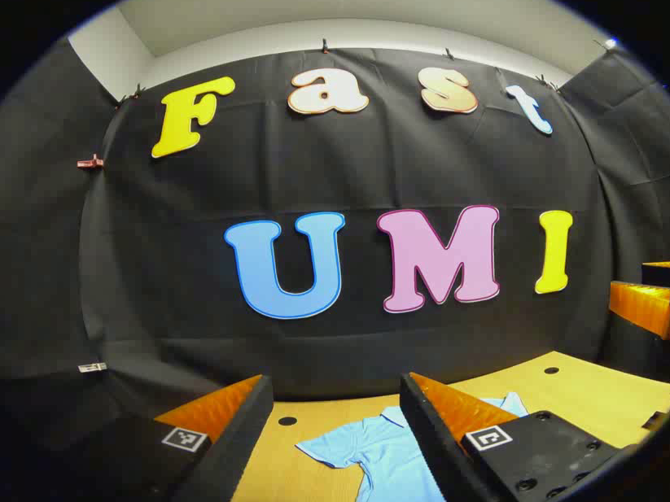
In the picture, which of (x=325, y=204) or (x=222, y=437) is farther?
(x=325, y=204)

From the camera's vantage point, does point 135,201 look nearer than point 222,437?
No

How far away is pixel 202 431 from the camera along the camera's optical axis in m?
0.07

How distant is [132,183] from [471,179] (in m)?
0.98

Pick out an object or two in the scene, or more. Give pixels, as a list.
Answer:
- table [597, 394]

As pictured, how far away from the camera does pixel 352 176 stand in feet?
2.02

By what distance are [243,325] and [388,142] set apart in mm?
659

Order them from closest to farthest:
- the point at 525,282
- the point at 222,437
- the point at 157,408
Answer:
the point at 222,437 < the point at 157,408 < the point at 525,282

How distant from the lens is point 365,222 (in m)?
0.64

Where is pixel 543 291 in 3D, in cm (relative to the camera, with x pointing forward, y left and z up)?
(63.8, -67.8, -14.0)

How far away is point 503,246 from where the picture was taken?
25.03 inches

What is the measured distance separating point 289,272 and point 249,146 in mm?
384

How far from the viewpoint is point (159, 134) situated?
586 mm

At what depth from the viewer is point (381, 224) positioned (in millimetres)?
633

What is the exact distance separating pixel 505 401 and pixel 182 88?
141.8 centimetres

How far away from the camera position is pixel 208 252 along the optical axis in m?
0.62

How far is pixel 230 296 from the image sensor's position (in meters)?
0.63

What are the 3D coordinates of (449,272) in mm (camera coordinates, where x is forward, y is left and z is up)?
(641, -305, -64)
